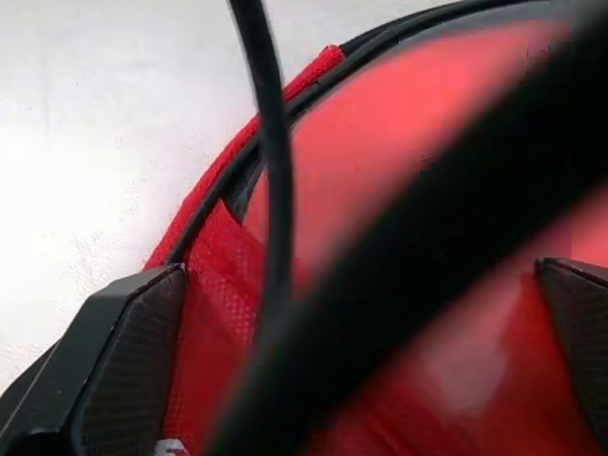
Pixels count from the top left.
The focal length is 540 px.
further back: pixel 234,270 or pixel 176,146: pixel 176,146
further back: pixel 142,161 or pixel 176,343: pixel 142,161
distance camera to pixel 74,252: 113 mm
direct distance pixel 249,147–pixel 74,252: 44 mm
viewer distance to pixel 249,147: 110 mm
